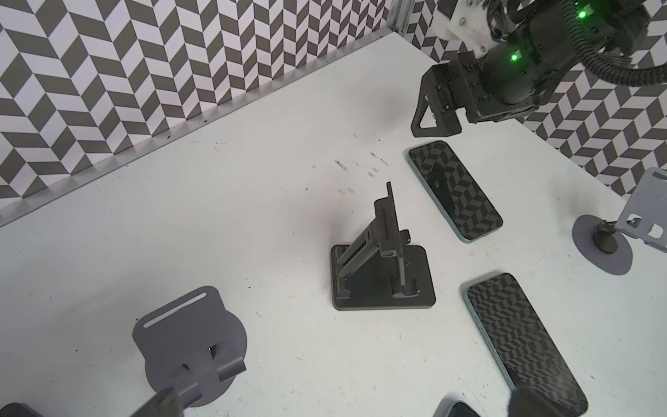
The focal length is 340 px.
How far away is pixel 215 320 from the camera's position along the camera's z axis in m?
0.257

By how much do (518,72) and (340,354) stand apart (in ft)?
0.979

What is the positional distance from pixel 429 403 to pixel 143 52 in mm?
458

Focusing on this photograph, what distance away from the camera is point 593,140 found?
0.556 metres

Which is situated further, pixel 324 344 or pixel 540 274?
pixel 540 274

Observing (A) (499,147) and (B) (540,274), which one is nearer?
(B) (540,274)

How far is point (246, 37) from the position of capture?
461 mm

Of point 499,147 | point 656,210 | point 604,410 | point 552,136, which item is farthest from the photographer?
point 552,136

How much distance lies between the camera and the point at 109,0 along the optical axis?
1.083 feet

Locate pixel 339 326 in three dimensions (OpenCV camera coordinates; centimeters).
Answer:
(0.7, 11.4, 34.6)

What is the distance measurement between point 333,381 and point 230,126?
1.084 ft

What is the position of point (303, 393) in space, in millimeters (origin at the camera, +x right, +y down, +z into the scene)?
(-27, 160, 309)

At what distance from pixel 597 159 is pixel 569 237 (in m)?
0.209

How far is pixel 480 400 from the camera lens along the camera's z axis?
0.327 m

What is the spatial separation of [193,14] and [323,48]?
24.7cm

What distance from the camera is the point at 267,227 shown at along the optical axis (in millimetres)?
394

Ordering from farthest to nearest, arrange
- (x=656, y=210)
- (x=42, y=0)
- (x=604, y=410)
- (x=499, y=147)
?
(x=499, y=147) > (x=656, y=210) > (x=604, y=410) > (x=42, y=0)

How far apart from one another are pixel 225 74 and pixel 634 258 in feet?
1.987

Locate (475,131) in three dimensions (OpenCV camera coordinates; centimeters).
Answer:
(22.8, -11.5, 53.4)

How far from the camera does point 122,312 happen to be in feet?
1.061

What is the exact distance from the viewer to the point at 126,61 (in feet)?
1.228

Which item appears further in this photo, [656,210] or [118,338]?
[656,210]

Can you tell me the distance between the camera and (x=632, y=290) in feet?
1.372
